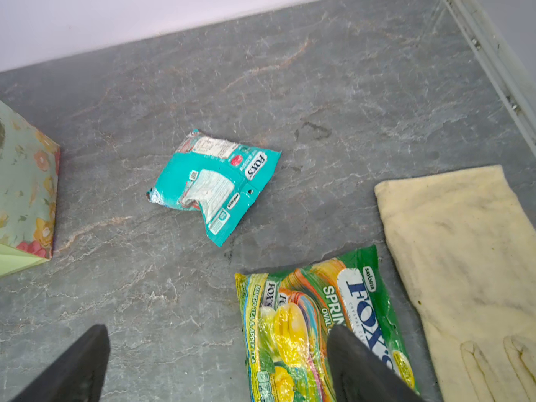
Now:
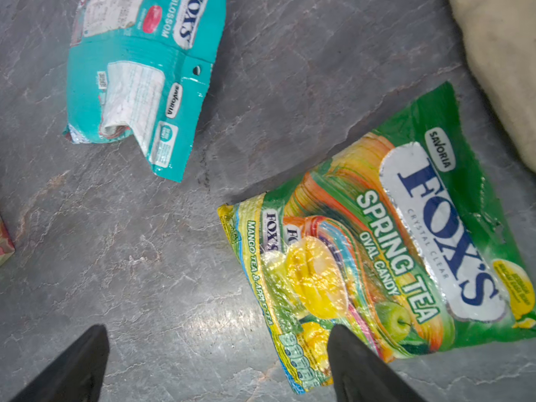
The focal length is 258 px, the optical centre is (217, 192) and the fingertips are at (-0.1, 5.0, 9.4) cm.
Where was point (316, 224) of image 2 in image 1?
[297, 296]
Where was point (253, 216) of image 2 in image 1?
[259, 283]
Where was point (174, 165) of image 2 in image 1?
[219, 236]
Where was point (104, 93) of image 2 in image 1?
[191, 182]
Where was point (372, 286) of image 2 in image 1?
[324, 345]
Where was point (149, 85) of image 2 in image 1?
[225, 188]
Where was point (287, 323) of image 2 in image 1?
[265, 363]
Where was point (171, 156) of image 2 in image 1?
[220, 230]
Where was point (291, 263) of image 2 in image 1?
[278, 318]
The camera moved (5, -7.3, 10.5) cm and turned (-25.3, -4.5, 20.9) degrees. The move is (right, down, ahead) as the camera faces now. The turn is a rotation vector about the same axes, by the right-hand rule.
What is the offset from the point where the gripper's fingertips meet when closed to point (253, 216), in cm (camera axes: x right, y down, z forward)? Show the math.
In image 1: (259, 283)
Lens distortion: small, but non-square pixels can throw off triangulation
Depth by eye ≈ 17.6 cm
Right of the camera = (x - centre x) × depth / focal length = (253 - 217) × 17.6 / 258 = 2.5 cm
Down from the camera = (y - centre y) × depth / focal length = (216 - 192) × 17.6 / 258 = 1.6 cm
Offset = (right, down, depth) - fingertips = (2.5, 1.6, 17.6) - (-0.1, 5.0, 9.4) = (2.6, -3.4, 8.2) cm
Between the fingers? no
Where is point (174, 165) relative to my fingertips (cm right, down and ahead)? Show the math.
In image 1: (219, 236)
Lens distortion: small
Without the rotation = (219, 236) rotated by (25.3, 4.5, -20.9) degrees = (234, 115)
Disparity in x = 234 - 174 = 60 px
Pixels from centre = 234 - 217 = 17 px
Depth = (focal length × move right - pixels from centre × move ahead) / disparity = (258 × 5 - 17 × 10.5) / 60 = (1290 - 178.5) / 60 = 1111.5 / 60 = 18.5 cm
Right of the camera = (x - centre x) × depth / focal length = (174 - 217) × 18.5 / 258 = -3.1 cm
Down from the camera = (y - centre y) × depth / focal length = (165 - 192) × 18.5 / 258 = -1.9 cm
Offset = (right, down, depth) - fingertips = (-3.1, -1.9, 18.5) - (-0.1, 5.0, 9.4) = (-3.0, -6.9, 9.1) cm
Between the fingers? no
